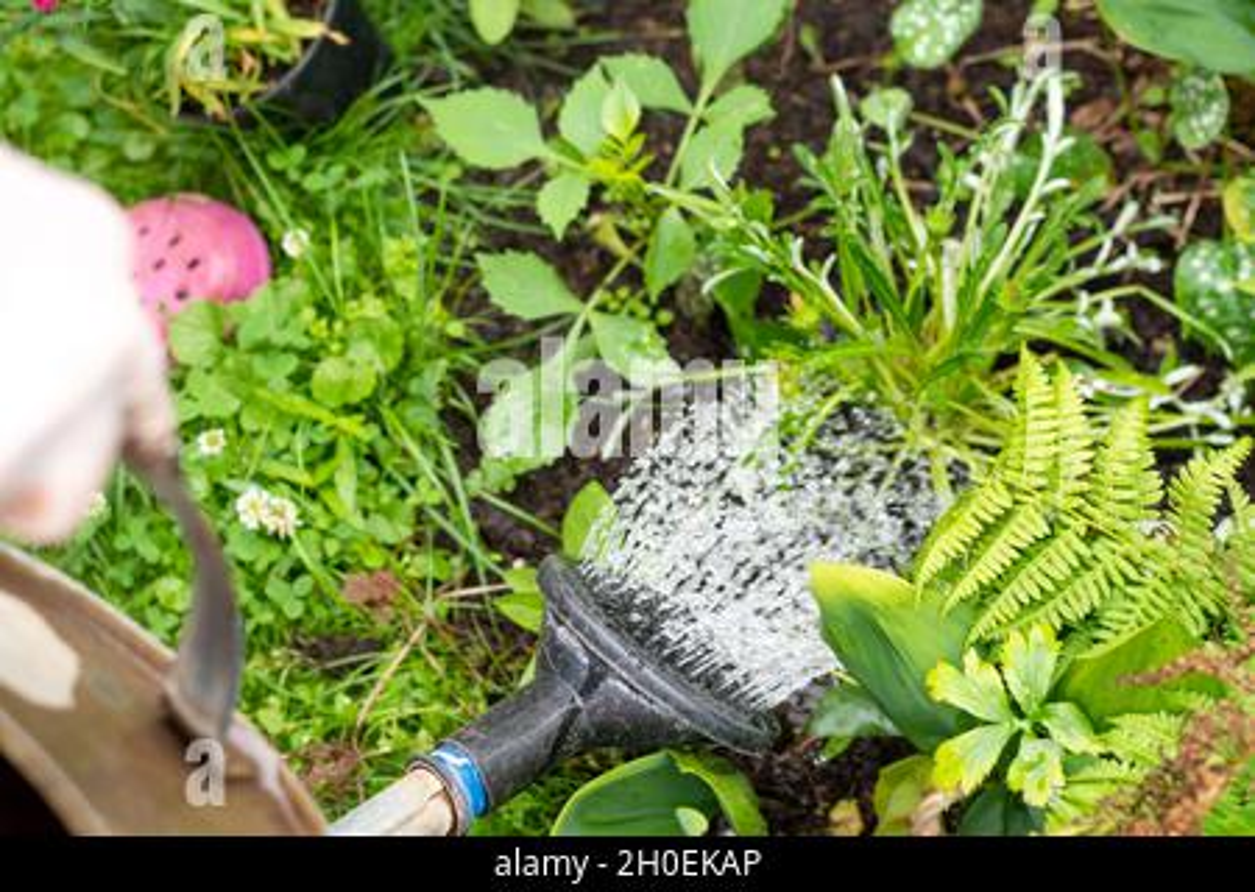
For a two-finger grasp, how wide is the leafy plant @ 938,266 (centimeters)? Around 22.4 cm
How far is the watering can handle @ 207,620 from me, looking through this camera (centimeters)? Around 84.7 cm
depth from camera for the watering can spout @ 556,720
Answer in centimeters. Around 113.4 cm
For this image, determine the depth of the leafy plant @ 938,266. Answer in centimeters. Around 126.2 cm
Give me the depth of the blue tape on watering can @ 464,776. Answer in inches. Around 43.1 in
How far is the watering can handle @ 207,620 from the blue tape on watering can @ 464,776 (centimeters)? Around 27.2 cm
